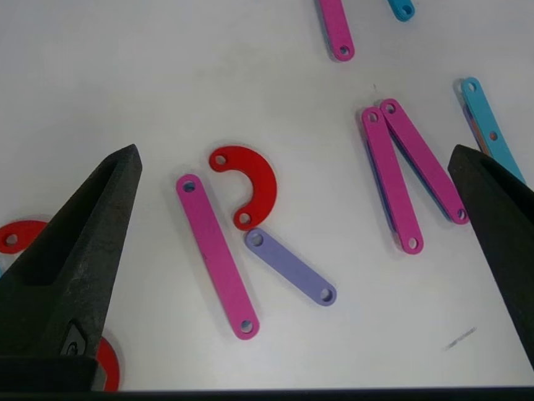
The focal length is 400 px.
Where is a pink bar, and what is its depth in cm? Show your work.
Position in the image: (225, 277)
Opposite edges: (184, 175), (250, 338)
Apparent span = √((250 − 184)² + (338 − 175)²) = 176 px
Real span ≈ 13.1 cm
Distance from the camera = focal length × real span ÷ apparent span = 400 × 13.1 ÷ 176 = 29.8 cm
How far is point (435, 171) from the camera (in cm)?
35.0
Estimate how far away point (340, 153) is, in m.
0.346
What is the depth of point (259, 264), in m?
0.315
